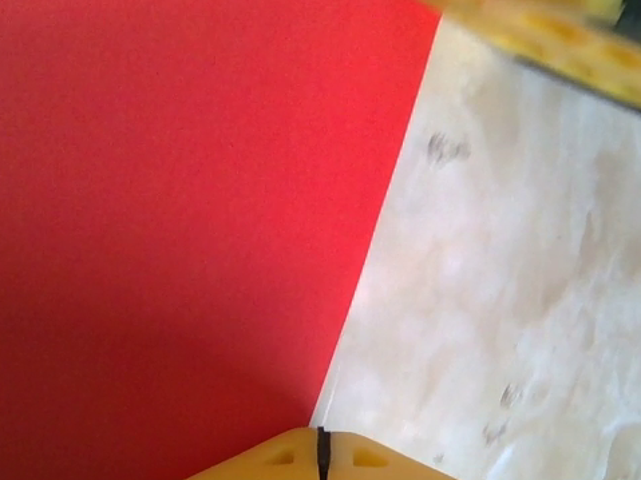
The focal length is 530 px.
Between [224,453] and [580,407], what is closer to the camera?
[224,453]

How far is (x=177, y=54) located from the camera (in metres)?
0.072

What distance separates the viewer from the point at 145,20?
69 millimetres

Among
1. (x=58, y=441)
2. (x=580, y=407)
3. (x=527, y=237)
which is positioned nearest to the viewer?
(x=58, y=441)

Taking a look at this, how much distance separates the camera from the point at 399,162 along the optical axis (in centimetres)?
10.2

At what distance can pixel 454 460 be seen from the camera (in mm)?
125

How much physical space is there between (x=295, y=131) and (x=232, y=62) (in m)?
0.015

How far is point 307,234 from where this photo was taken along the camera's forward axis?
0.290ft

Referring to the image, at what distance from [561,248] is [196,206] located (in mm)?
114

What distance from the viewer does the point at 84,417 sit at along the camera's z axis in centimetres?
6.8

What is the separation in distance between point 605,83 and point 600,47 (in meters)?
0.023

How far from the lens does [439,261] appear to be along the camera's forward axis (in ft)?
0.373

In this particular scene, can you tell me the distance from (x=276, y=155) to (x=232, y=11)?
0.021 metres

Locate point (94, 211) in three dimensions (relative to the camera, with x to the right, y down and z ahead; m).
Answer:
(-0.028, -0.003, 0.066)

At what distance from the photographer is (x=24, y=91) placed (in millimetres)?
61

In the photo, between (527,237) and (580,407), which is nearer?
(527,237)

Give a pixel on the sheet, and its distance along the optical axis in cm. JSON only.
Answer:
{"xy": [129, 211], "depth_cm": 6.9}

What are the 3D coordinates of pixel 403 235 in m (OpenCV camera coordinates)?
(0.017, -0.001, 0.105)
